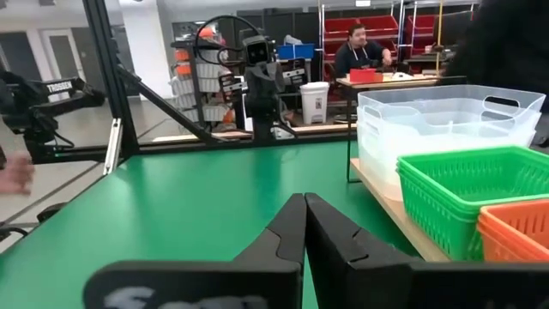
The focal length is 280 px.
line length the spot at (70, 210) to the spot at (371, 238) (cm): 57.6
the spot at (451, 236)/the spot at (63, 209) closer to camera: spot at (451, 236)
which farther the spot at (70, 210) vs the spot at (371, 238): spot at (70, 210)
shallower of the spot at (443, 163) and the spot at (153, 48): spot at (443, 163)
